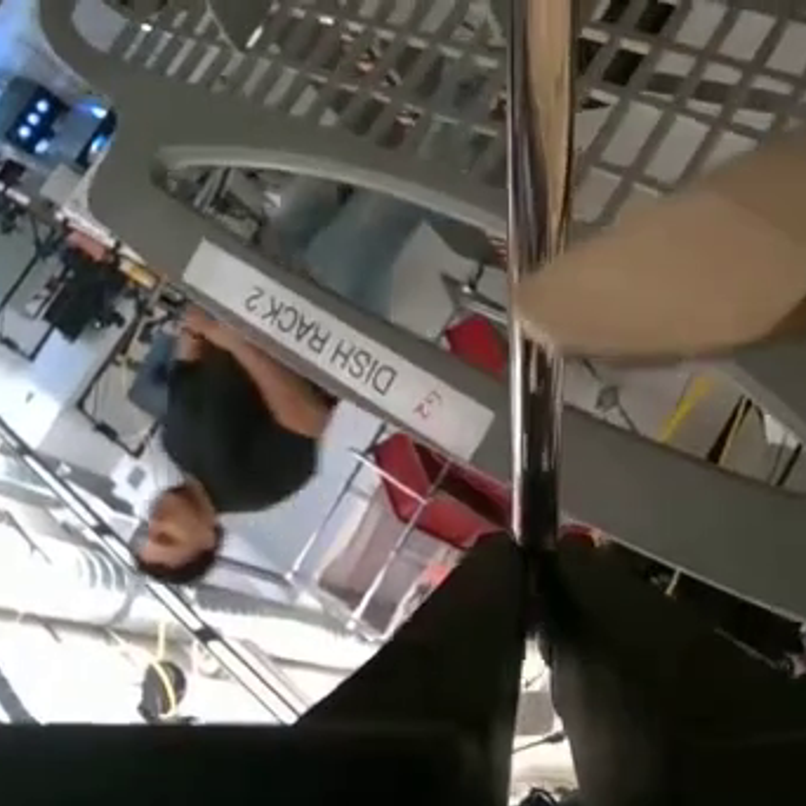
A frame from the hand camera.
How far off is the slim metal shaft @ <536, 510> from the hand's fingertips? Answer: The slim metal shaft @ <536, 510> lies roughly 1.5 centimetres from the fingertips.
